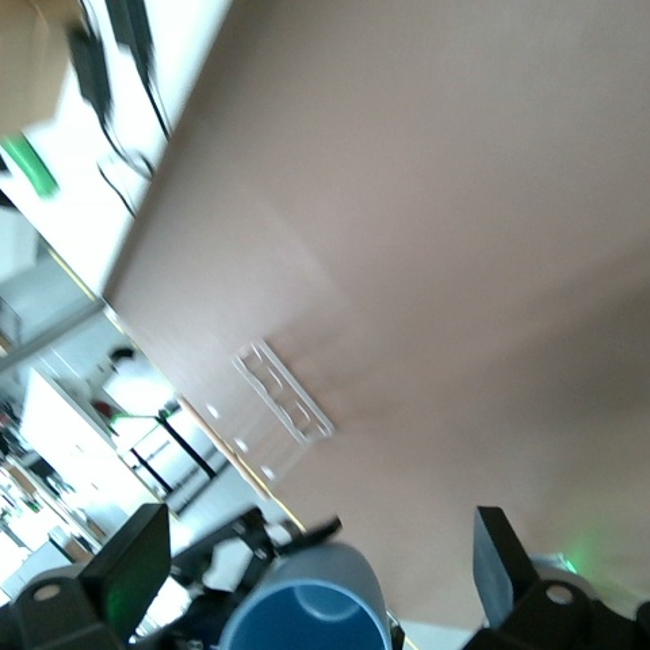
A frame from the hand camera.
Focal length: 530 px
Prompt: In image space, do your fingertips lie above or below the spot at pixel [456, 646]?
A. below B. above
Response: B.

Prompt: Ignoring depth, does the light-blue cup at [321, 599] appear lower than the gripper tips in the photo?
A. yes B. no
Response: A.

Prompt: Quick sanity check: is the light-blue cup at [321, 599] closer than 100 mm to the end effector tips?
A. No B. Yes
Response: A.

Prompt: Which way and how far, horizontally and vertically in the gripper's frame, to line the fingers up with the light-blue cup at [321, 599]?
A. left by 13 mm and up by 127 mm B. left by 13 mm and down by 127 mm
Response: B.

